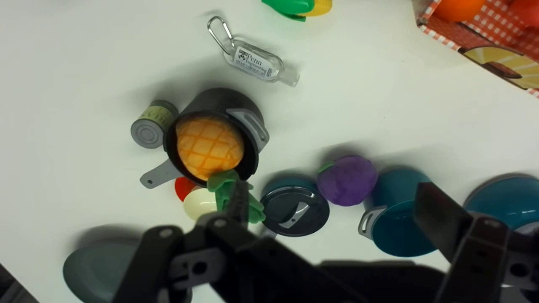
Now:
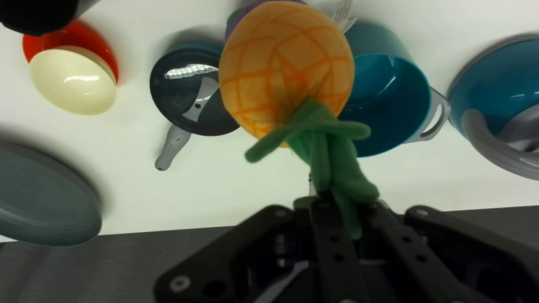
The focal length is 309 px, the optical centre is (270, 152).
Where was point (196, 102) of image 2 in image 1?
[292, 217]
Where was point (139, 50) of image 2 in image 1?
[250, 181]
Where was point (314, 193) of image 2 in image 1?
on the gripper
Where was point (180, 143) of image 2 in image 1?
hidden
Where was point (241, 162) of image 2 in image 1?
[309, 253]
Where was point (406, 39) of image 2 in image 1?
[433, 174]
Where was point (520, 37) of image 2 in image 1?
[509, 172]
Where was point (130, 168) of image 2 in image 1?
hidden
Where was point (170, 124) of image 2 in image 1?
[260, 227]
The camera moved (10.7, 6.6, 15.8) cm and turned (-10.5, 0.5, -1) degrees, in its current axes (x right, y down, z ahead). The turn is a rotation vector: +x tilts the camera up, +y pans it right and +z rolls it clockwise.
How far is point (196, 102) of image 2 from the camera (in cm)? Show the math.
Match in image 1: (292, 217)
Lens distortion: small
Corrected for the turn = (292, 217) rotated by (10.5, -0.5, 1) degrees = (288, 160)
Parallax in x = 288 - 196 = 92 px
Pixels from centre = 288 - 270 = 18 px
Depth = (focal length * move right - pixels from centre * move ahead) / parallax = (309 * 10.7 - 18 * 15.8) / 92 = (3306.3 - 284.4) / 92 = 3021.9 / 92 = 32.8 cm
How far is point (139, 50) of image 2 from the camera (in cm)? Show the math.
Match in image 1: (250, 181)
Lens distortion: small
Corrected for the turn = (250, 181) rotated by (10.5, -0.5, 1) degrees = (247, 124)
Parallax in x = 247 - 139 = 108 px
Pixels from centre = 247 - 270 = -23 px
Depth = (focal length * move right - pixels from centre * move ahead) / parallax = (309 * 10.7 - (-23) * 15.8) / 108 = (3306.3 - (-363.4)) / 108 = 3669.7 / 108 = 34.0 cm
